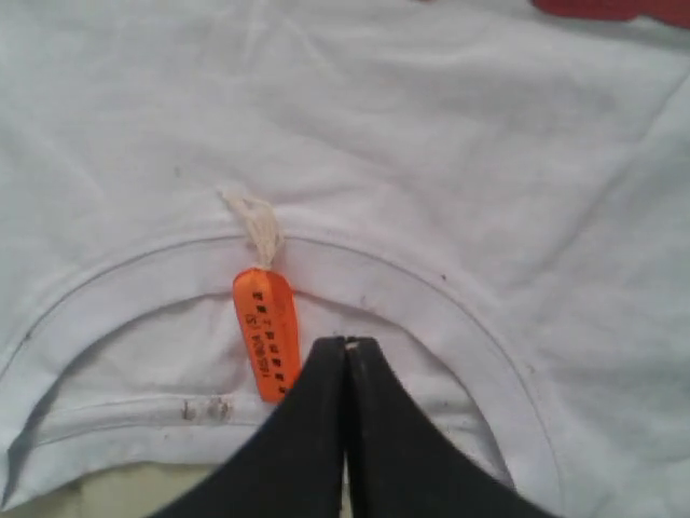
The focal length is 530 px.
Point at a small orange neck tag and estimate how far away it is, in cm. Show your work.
Location: (262, 294)
Opposite edges: (244, 339), (296, 328)
Apparent size = √((296 - 244)² + (339 - 328)²) = 53 px
Actual size ≈ 1.6 cm
Depth = focal length × actual size / apparent size = 530 × 1.6 / 53 = 16.0 cm
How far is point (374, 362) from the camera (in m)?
0.10
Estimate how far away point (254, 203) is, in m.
0.17
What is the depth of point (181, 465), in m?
0.19
